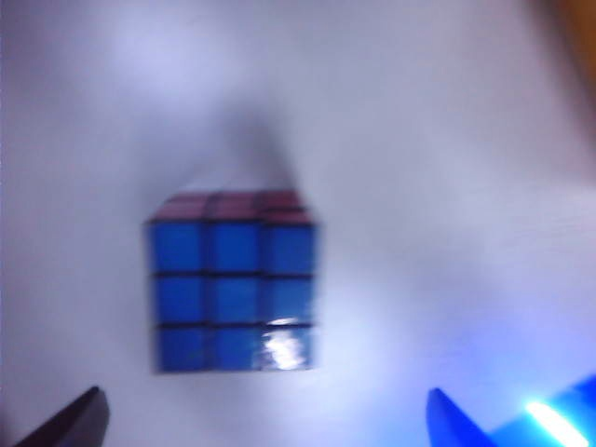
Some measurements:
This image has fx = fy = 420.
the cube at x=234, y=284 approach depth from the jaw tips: 55 mm
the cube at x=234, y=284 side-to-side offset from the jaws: 17 mm to the left
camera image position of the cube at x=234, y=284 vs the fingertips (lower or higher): higher
